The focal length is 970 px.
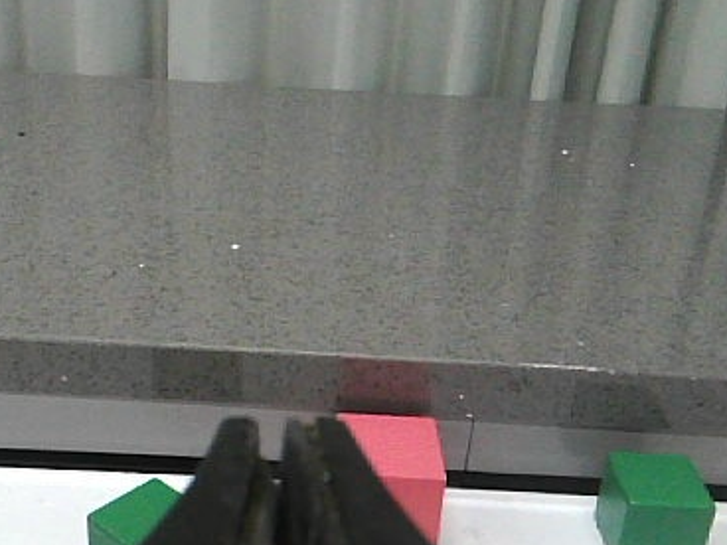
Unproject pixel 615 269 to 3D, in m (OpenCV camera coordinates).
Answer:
(0.183, -0.002, 0.726)

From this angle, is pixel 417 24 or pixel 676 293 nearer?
pixel 676 293

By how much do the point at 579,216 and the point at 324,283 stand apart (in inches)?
10.37

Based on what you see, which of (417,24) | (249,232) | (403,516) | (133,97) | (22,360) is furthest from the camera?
(417,24)

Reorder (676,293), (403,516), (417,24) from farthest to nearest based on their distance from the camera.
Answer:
(417,24) > (676,293) > (403,516)

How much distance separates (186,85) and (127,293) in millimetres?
548

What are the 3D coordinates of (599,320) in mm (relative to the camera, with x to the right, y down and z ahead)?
(153, 32, 647)

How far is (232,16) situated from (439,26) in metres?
0.244

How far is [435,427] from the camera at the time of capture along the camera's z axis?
0.581 metres

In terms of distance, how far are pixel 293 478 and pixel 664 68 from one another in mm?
1170

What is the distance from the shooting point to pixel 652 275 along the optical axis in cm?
72.0

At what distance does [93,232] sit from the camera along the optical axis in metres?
0.718

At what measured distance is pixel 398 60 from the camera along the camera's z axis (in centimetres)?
118.3

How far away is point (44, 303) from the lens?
610 mm

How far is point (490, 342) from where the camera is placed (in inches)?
23.91

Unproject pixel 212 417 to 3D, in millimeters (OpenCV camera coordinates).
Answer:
(-95, 91, 601)

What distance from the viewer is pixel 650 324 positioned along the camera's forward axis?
0.647 meters

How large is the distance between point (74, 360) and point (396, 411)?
0.654 feet

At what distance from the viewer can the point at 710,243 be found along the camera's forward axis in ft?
2.574

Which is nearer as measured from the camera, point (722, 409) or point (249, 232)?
point (722, 409)

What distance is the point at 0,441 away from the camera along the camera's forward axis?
608 mm

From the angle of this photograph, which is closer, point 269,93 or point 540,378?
point 540,378

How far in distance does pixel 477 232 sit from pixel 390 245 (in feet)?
0.262
